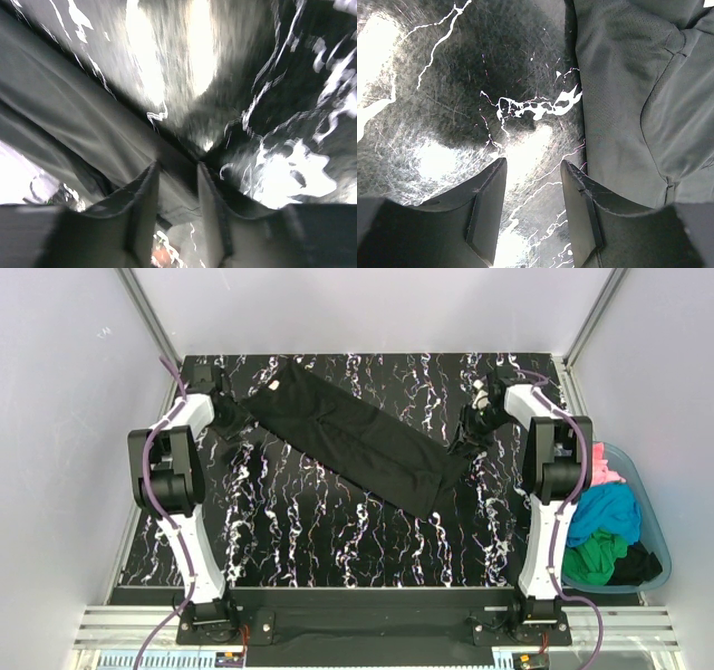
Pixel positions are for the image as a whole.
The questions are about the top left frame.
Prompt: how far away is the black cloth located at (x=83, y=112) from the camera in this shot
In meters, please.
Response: 0.168 meters

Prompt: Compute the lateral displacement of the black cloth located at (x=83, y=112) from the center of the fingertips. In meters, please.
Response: 0.073 meters to the left

